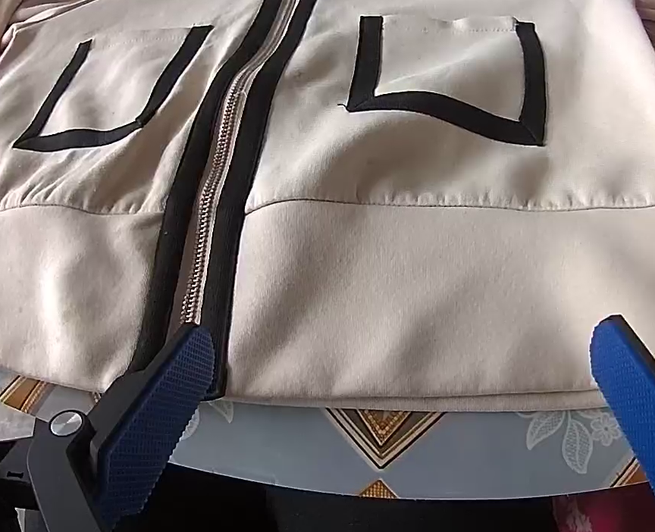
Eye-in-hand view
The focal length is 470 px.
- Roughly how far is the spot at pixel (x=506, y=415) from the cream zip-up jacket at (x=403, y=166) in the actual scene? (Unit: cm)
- about 12.2 cm
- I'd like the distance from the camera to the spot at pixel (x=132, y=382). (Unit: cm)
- about 9.0 cm
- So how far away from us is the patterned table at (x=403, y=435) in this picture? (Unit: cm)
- about 17.1 cm
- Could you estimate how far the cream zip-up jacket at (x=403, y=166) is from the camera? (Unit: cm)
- about 21.6 cm
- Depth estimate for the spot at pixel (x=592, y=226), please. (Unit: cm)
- about 18.9 cm
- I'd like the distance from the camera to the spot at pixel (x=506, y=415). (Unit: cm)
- about 16.8 cm
